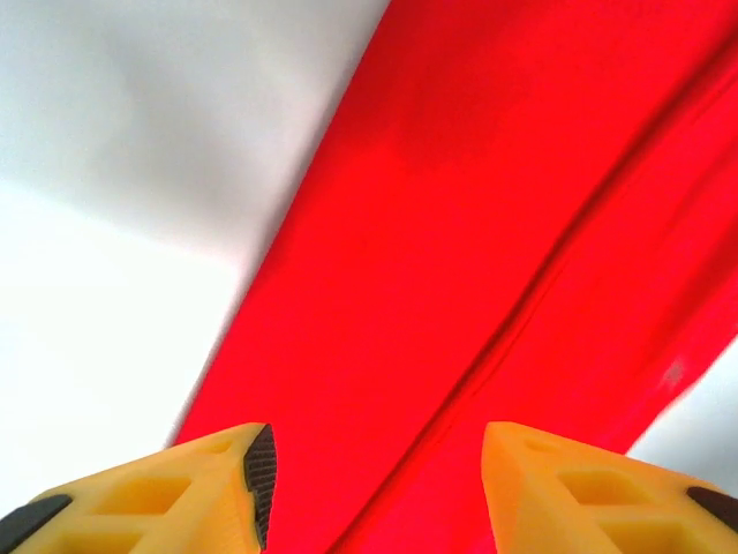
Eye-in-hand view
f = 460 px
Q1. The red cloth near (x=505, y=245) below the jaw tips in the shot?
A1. No

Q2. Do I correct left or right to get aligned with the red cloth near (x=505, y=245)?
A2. Right

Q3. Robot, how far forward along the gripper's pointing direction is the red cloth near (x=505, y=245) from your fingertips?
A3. 76 millimetres

